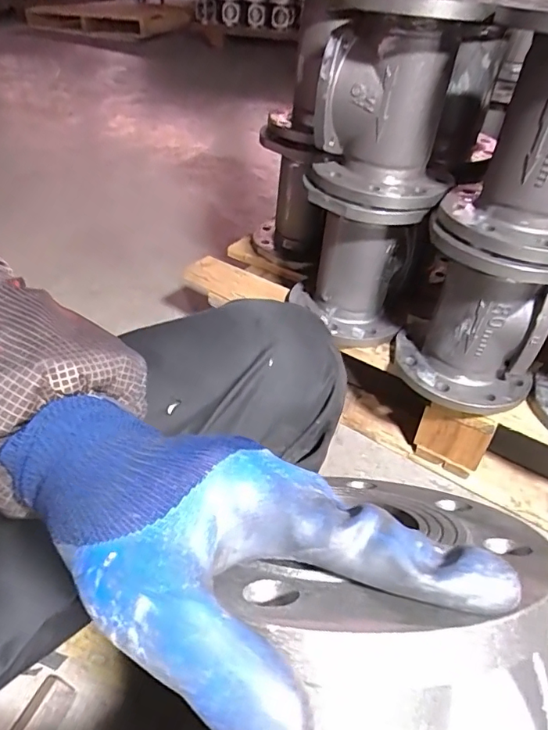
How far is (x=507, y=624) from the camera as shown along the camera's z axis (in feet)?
0.530

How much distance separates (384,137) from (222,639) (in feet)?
1.966

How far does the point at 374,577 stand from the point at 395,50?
591 millimetres

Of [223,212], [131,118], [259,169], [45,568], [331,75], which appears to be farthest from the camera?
[131,118]

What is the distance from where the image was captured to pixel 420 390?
2.235ft

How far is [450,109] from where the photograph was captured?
29.74 inches

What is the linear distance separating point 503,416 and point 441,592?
0.582 m

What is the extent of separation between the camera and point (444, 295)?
655 mm

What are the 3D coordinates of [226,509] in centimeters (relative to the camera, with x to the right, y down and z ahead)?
(-1.7, 5.2, 17.9)

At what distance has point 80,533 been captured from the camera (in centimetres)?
17.8

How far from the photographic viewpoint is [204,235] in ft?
4.780

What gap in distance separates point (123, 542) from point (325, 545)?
2.69 inches

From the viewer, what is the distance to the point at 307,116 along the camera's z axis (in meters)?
0.798

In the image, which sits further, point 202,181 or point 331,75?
point 202,181

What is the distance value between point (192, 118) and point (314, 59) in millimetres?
1428

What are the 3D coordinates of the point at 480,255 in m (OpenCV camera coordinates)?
(0.228, -0.122, 0.546)

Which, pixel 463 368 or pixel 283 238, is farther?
pixel 283 238

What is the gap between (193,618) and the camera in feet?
0.485

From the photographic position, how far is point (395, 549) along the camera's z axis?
17.0 centimetres

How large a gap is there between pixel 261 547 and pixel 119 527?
50mm

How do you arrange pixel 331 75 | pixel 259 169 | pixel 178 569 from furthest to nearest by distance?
pixel 259 169
pixel 331 75
pixel 178 569

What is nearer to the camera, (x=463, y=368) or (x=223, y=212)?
(x=463, y=368)

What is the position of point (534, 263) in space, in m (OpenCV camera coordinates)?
(0.275, -0.108, 0.523)
